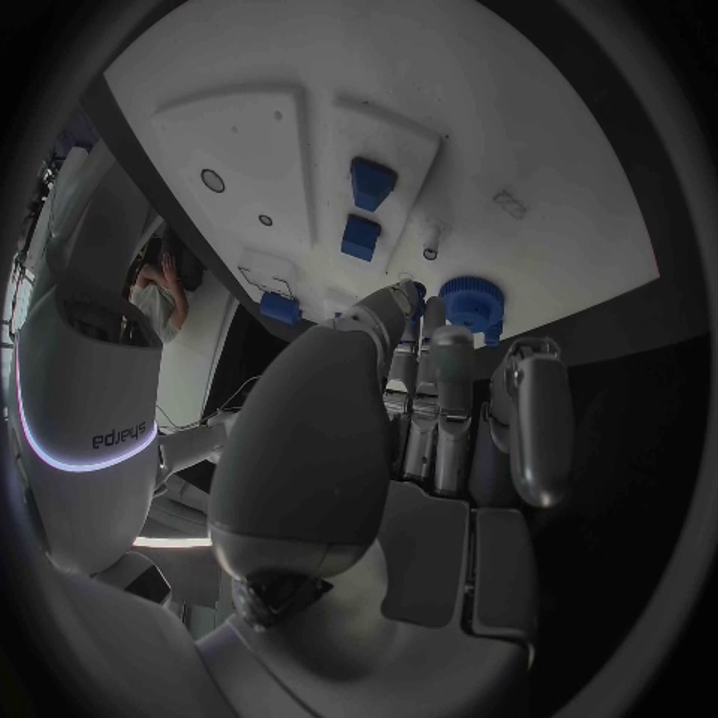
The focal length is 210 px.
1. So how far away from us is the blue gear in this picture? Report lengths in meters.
~0.137 meters
